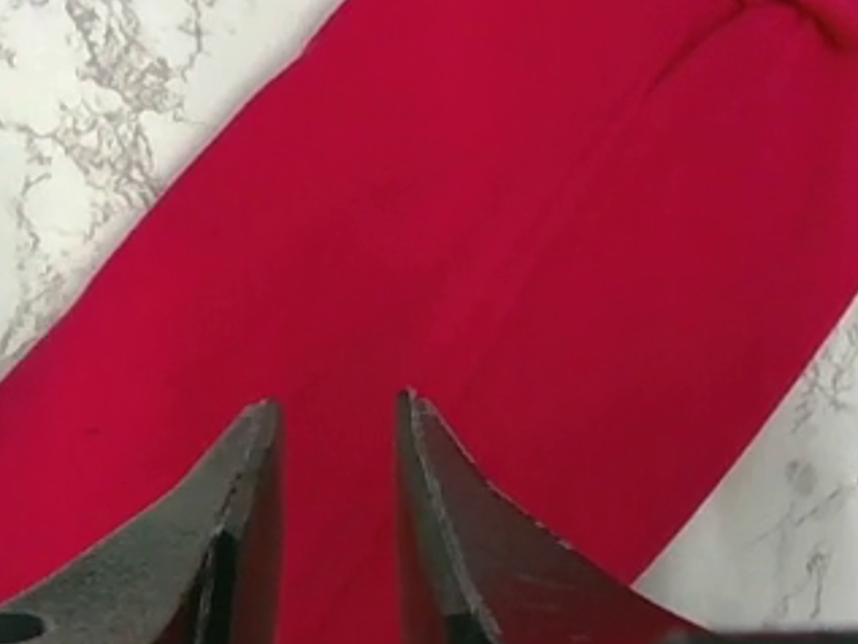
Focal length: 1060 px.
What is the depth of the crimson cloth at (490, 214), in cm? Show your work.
Physical span ≈ 20.7 cm
Edges: (298, 61), (757, 428)
Span in the image = √((757 - 298)² + (428 - 61)²) = 588 px
Distance from the camera = focal length × physical span / span in the image = 1060 × 20.7 / 588 = 37.3 cm
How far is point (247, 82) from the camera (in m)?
0.356
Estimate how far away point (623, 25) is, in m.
0.391
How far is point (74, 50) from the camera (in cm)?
34.1
